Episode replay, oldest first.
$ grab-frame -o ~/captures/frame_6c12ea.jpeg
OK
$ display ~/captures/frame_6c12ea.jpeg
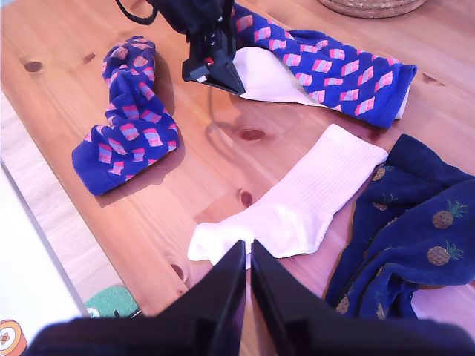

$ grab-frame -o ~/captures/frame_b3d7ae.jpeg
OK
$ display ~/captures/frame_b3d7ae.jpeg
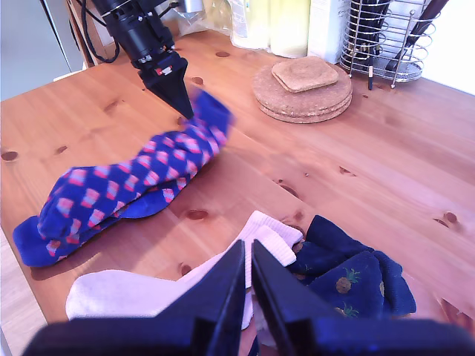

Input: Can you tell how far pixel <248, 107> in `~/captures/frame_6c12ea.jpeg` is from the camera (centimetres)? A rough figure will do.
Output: The distance between the lens and pixel <248, 107> in `~/captures/frame_6c12ea.jpeg` is 41 cm.
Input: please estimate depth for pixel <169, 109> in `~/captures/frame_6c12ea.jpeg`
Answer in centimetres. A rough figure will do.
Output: Pixel <169, 109> in `~/captures/frame_6c12ea.jpeg` has a depth from the camera of 42 cm.
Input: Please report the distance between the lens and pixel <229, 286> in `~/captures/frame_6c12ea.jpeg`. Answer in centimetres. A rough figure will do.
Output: The z-distance from the camera to pixel <229, 286> in `~/captures/frame_6c12ea.jpeg` is 9 cm.
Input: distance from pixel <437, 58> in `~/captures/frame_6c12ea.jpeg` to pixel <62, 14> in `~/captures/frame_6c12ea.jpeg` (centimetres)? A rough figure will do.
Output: Measured point to point, pixel <437, 58> in `~/captures/frame_6c12ea.jpeg` and pixel <62, 14> in `~/captures/frame_6c12ea.jpeg` are 58 cm apart.
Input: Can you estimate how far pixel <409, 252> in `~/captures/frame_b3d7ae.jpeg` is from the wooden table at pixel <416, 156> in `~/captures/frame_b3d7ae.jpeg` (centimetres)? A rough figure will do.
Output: In the real scene, the wooden table at pixel <416, 156> in `~/captures/frame_b3d7ae.jpeg` and pixel <409, 252> in `~/captures/frame_b3d7ae.jpeg` are separated by 18 cm, point to point.
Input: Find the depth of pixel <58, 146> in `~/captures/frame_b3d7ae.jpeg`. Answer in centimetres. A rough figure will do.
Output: Pixel <58, 146> in `~/captures/frame_b3d7ae.jpeg` is at a depth of 57 cm.
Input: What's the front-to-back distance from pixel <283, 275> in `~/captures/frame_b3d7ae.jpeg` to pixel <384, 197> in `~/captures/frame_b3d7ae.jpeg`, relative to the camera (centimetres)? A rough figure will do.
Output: The offset in depth of pixel <384, 197> in `~/captures/frame_b3d7ae.jpeg` relative to pixel <283, 275> in `~/captures/frame_b3d7ae.jpeg` is 36 cm.
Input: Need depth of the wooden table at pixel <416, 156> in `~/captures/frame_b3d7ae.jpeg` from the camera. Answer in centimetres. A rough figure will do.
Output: Relative to the camera, the wooden table at pixel <416, 156> in `~/captures/frame_b3d7ae.jpeg` sits at a depth of 51 cm.
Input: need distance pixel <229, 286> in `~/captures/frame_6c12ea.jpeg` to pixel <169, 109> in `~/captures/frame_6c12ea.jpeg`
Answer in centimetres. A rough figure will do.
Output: As the crow flies, pixel <229, 286> in `~/captures/frame_6c12ea.jpeg` to pixel <169, 109> in `~/captures/frame_6c12ea.jpeg` is 36 cm.
